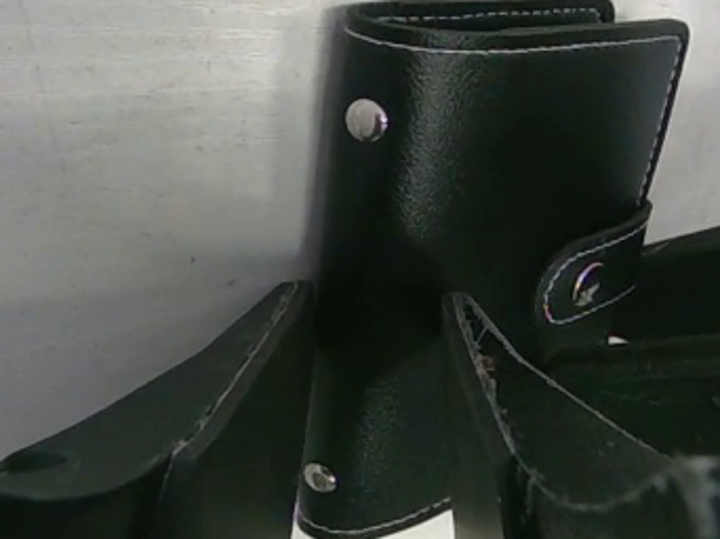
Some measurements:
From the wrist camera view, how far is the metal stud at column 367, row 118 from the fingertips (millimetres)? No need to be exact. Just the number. 36
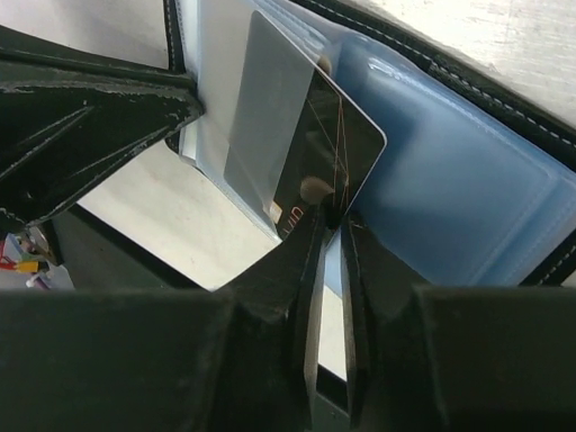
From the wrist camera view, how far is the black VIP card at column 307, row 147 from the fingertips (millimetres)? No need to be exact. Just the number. 27
